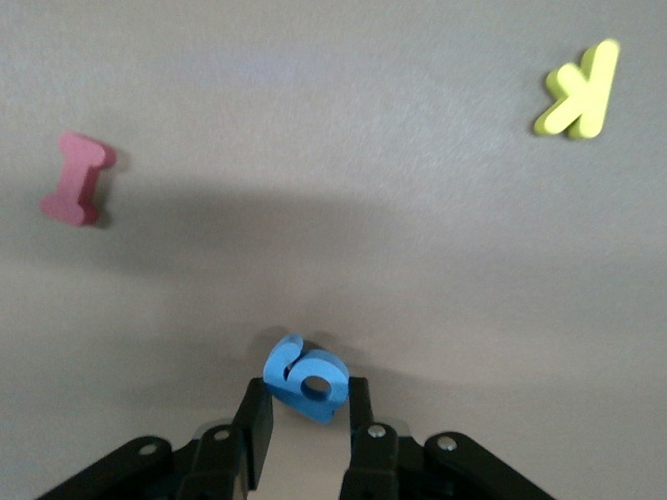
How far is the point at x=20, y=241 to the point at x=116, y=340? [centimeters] My estimate is 5.2 centimeters.
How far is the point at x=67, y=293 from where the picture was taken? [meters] The depth is 0.157 meters.
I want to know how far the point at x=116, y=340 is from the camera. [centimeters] It's roughly 16.1 centimeters from the lens.
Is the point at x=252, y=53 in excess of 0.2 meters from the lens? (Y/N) N
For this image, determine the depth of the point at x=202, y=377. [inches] About 6.5 inches.
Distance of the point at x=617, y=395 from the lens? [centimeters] About 17.4 centimeters.
